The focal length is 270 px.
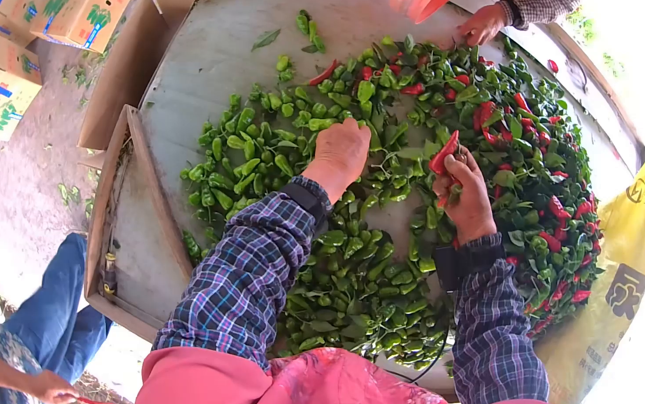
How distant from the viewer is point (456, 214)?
0.371m

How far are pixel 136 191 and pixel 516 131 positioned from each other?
751 millimetres

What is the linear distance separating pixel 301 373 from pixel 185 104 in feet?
1.589

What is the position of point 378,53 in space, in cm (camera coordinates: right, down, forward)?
(10.8, -28.6, 45.9)

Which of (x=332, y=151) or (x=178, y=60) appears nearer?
(x=332, y=151)

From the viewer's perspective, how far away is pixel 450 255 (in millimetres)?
346

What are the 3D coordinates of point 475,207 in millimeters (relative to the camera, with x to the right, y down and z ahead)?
(214, 10, 337)

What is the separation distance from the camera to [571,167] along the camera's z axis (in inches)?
14.44

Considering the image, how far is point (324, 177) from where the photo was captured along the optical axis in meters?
0.364

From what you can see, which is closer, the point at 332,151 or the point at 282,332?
the point at 332,151

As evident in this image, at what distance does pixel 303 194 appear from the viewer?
1.059 ft

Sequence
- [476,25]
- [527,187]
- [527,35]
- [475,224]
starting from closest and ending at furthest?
[475,224], [527,187], [476,25], [527,35]

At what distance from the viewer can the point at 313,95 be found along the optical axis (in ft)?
1.550

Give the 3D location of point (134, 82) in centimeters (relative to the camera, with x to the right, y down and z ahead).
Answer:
(-63.1, -38.3, 67.4)

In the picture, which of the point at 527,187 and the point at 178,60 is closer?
the point at 527,187

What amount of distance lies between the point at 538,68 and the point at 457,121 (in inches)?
16.27

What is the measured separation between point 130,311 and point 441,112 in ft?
2.547

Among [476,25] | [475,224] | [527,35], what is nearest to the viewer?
[475,224]

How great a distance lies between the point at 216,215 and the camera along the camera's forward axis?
45.1cm

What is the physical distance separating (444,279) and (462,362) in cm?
12.9

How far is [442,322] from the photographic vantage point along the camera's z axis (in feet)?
1.645

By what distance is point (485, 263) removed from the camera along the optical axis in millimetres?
323

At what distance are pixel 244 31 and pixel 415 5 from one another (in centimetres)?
33.3
